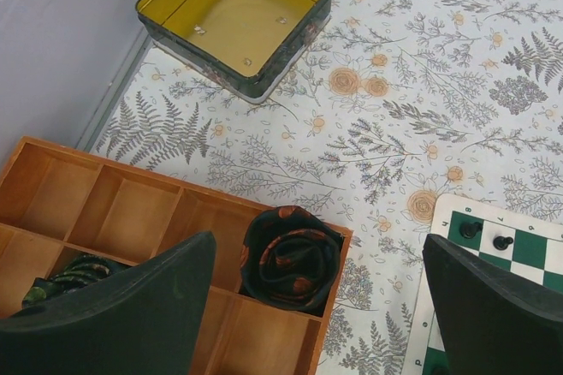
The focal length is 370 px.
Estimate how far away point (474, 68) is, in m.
0.47
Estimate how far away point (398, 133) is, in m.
0.44
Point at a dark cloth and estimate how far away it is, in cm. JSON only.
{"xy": [293, 246], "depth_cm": 34.0}
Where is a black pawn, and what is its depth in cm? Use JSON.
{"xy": [501, 241], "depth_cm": 39.8}
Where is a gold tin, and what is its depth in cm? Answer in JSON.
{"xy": [237, 30], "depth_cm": 46.7}
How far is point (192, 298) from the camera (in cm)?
12.3
